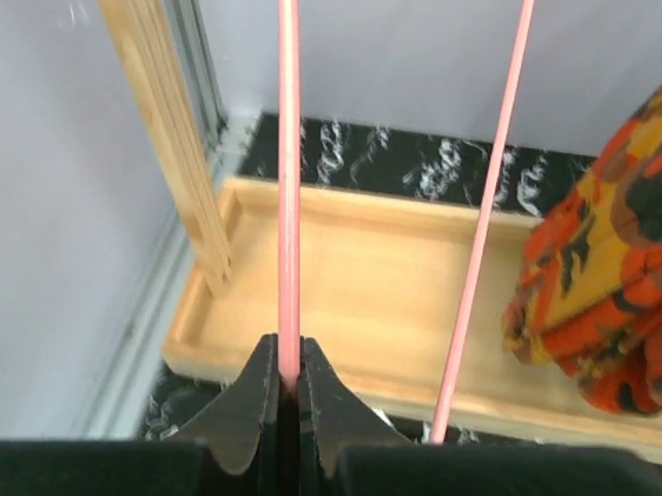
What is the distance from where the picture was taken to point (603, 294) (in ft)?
1.104

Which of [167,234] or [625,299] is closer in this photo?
[625,299]

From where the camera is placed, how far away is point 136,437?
52.6cm

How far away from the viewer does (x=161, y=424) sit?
1.748ft

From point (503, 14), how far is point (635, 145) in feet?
0.888

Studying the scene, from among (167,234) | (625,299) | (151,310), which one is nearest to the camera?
(625,299)

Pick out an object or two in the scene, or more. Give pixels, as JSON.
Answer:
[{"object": "pink hanger", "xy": [288, 152]}]

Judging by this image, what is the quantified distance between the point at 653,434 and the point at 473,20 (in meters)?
0.457

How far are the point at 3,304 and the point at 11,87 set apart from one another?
6.94 inches

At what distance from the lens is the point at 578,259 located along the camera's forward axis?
38.8 centimetres

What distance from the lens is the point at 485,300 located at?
0.609 meters

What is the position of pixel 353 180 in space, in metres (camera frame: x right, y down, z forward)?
(0.028, -0.088, 0.716)

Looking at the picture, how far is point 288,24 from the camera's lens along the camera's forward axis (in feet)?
0.355

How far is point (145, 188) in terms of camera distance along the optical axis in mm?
652

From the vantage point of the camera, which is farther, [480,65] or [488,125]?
[488,125]

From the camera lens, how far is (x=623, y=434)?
1.585ft

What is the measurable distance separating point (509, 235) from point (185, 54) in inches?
17.89

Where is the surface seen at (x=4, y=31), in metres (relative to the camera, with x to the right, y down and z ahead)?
(-0.242, -0.161, 0.393)
